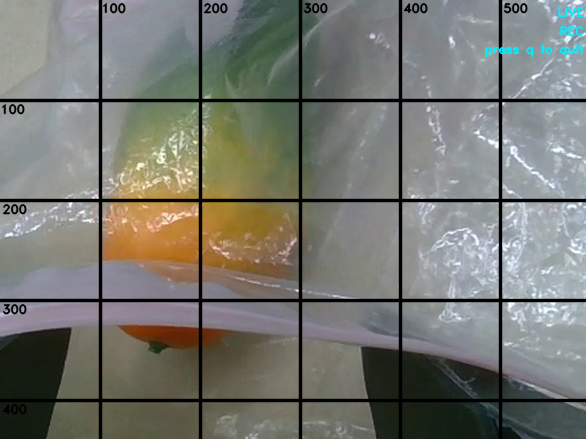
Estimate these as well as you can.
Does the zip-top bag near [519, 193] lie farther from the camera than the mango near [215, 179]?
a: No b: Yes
b: Yes
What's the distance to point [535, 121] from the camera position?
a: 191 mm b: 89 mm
a: 191 mm
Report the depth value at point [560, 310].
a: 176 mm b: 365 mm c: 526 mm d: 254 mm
a: 176 mm
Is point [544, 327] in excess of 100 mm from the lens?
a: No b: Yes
b: Yes
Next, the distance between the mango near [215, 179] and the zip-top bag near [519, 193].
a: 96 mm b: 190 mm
a: 96 mm
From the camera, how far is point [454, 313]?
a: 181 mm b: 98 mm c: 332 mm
a: 181 mm
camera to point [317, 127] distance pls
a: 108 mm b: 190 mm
b: 190 mm
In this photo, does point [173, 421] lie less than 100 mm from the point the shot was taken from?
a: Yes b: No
b: No
